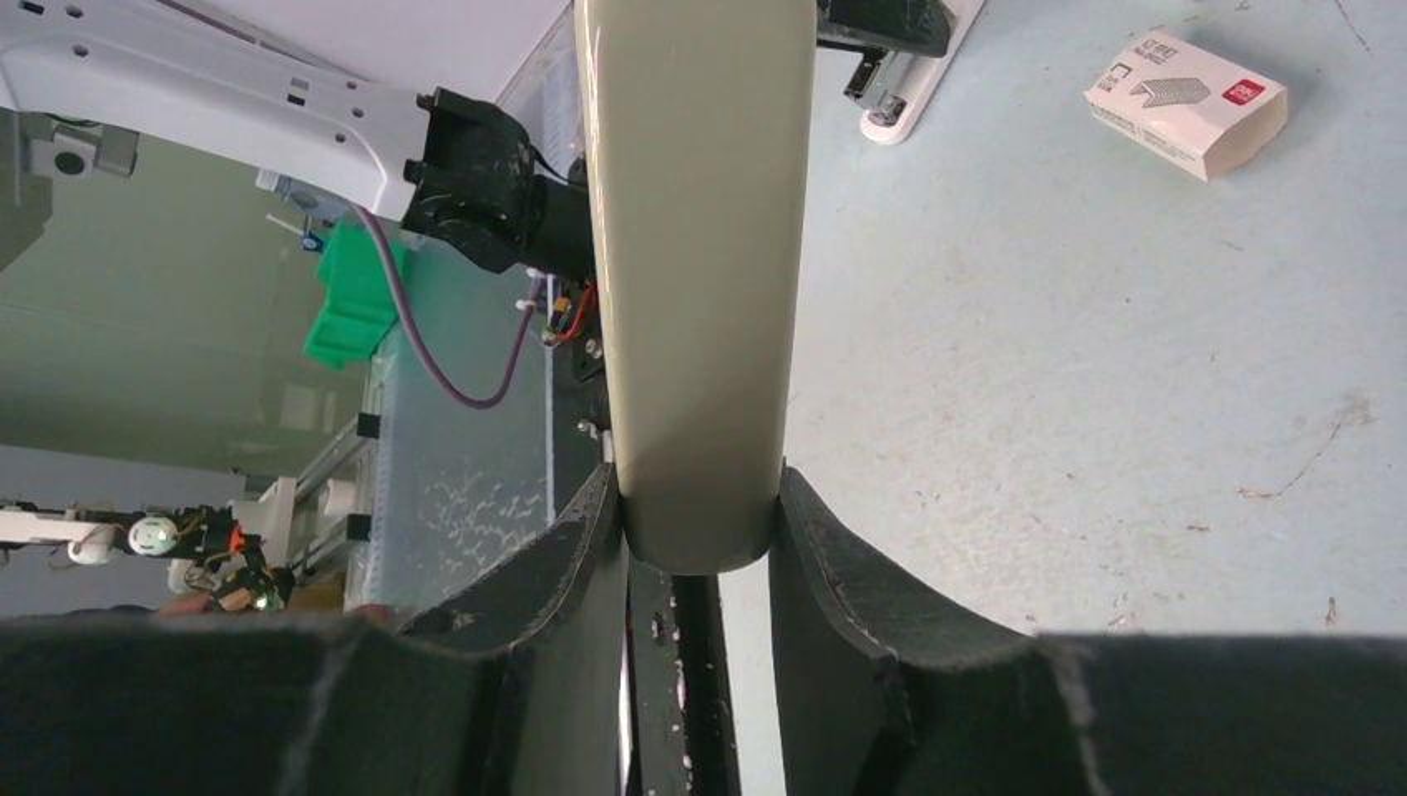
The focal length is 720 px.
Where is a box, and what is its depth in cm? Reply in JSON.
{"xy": [1188, 103], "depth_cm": 23.0}
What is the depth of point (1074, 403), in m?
0.260
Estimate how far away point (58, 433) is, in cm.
169.0
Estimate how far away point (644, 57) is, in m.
0.082
